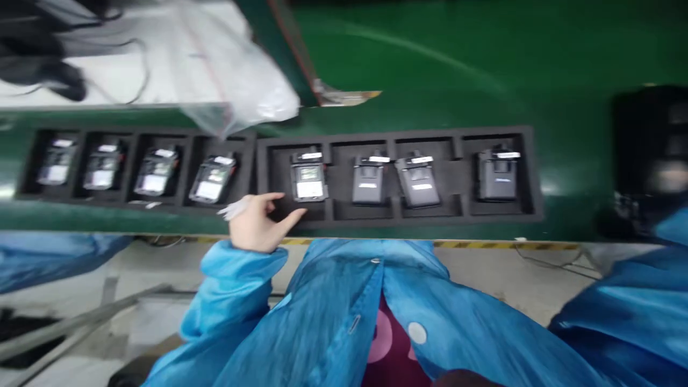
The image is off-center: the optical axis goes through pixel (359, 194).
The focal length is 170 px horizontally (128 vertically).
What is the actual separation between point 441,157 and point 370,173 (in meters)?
0.145

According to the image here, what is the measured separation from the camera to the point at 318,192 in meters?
0.306

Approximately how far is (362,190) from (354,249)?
0.165 meters

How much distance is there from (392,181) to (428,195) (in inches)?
2.66

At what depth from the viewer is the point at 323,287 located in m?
0.225

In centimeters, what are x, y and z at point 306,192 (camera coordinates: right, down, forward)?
(-9.7, -0.6, 30.7)

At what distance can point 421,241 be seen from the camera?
0.431m

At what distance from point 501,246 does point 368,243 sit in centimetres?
111.8

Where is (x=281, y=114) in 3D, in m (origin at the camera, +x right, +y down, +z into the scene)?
(-0.131, -0.178, 0.283)

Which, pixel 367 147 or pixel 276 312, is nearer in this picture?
pixel 276 312

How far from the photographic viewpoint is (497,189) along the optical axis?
28.3 cm

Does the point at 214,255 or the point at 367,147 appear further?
the point at 367,147

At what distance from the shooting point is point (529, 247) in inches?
40.19

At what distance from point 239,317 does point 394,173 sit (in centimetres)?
36.2

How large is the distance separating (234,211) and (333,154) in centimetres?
20.2

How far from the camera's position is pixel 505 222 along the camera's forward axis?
29.1 centimetres

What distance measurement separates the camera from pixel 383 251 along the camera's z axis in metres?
0.344

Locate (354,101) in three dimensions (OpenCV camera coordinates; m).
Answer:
(-0.009, -0.253, 0.344)

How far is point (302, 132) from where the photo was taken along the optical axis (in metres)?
0.368

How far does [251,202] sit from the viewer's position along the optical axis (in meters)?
0.247
